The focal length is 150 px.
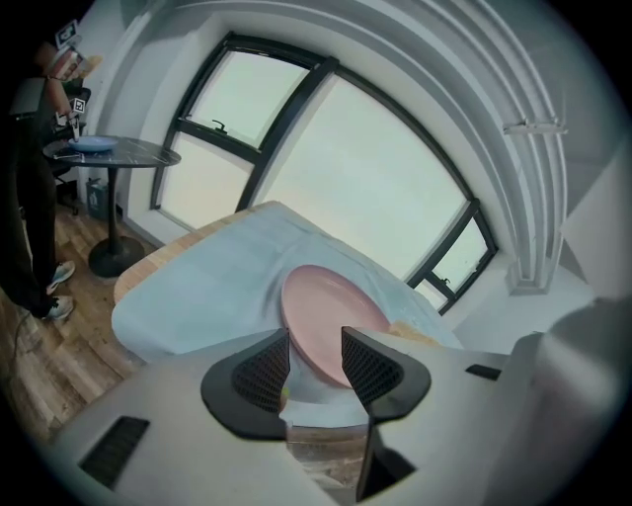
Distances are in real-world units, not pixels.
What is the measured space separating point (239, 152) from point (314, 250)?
0.937 metres

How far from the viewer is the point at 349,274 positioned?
486 millimetres

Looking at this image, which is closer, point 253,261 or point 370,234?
point 253,261

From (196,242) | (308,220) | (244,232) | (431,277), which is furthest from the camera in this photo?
(431,277)

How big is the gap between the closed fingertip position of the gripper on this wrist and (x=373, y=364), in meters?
0.050

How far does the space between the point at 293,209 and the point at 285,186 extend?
0.575ft

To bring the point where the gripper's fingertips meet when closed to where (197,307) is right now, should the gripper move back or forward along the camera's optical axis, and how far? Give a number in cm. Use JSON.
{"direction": "forward", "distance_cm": 2.8}

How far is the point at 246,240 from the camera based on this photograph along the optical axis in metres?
0.299

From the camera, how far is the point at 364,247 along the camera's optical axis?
1211 mm

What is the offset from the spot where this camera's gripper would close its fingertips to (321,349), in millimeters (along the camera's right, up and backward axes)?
(0, -82, -81)

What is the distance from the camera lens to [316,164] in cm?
94.4

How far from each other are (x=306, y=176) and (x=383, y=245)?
830 mm

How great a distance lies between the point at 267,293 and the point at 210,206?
3.857 feet

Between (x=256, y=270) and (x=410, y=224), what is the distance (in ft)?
4.215

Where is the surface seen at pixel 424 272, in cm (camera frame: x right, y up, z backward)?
(102.7, -17.1, -122.5)

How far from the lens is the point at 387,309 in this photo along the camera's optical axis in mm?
424

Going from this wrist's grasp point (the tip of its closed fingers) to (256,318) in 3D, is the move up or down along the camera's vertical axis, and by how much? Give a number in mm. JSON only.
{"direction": "down", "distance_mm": 29}

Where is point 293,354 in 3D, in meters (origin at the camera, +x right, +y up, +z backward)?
(-0.027, -0.123, -0.162)

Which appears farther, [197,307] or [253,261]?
[253,261]

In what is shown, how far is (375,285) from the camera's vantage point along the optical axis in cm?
55.2

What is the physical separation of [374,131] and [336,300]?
115.8 centimetres

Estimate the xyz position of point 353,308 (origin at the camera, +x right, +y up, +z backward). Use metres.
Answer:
(0.084, -0.123, -0.319)

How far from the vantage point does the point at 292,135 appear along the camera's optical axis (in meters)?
0.853

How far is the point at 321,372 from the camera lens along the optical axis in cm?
15.9

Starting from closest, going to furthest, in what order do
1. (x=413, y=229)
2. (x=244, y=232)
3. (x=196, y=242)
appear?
(x=196, y=242) < (x=244, y=232) < (x=413, y=229)

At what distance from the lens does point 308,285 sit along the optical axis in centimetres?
28.6

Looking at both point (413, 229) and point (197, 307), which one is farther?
point (413, 229)
